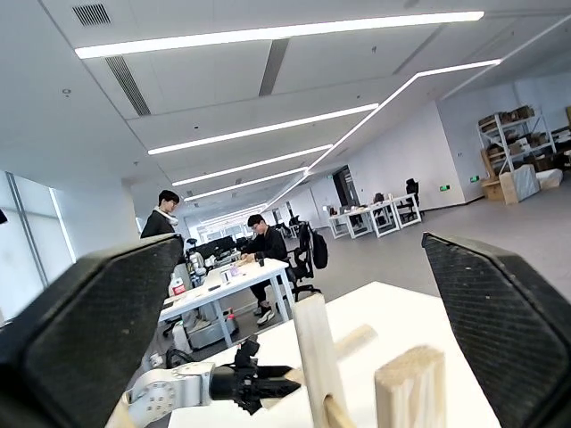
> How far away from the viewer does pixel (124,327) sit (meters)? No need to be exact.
~0.07 meters.
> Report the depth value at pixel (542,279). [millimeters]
~58 millimeters.
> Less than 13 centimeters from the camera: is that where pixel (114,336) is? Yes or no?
Yes.
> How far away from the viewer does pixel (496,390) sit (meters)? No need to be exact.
~0.07 meters.
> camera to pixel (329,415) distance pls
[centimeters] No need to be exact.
~26 centimeters.
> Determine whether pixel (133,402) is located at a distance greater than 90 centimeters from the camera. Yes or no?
No.
